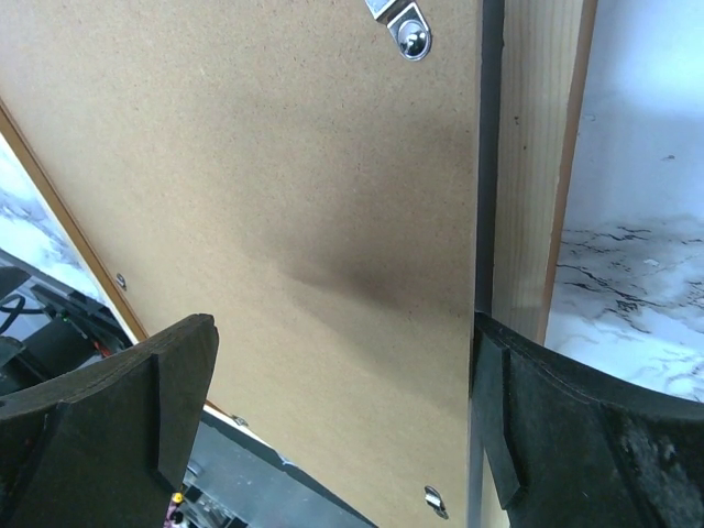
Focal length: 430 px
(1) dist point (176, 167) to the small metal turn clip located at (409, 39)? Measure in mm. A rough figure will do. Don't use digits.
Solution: one hundred twenty-four millimetres
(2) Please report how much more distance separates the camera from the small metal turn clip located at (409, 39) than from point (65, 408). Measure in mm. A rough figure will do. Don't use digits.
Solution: twenty-seven millimetres
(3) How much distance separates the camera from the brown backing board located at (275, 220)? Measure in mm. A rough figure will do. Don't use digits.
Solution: one hundred sixty-five millimetres
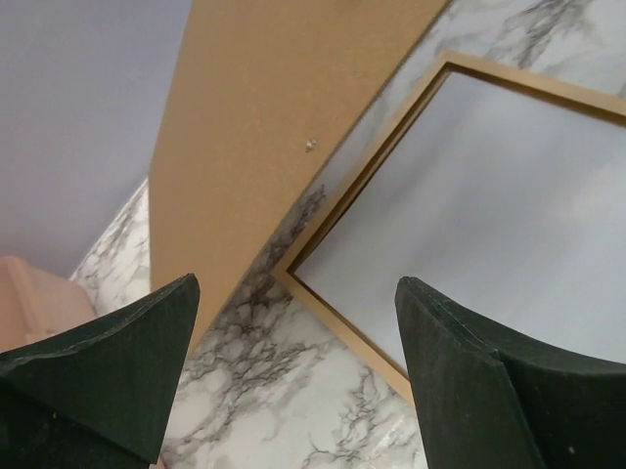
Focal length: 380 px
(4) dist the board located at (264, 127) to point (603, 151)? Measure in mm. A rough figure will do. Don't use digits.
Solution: three hundred thirty-one millimetres
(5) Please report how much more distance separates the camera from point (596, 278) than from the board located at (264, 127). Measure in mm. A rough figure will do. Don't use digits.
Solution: one hundred nineteen millimetres
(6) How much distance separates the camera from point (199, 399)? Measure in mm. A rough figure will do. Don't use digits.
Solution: four hundred fifty-five millimetres
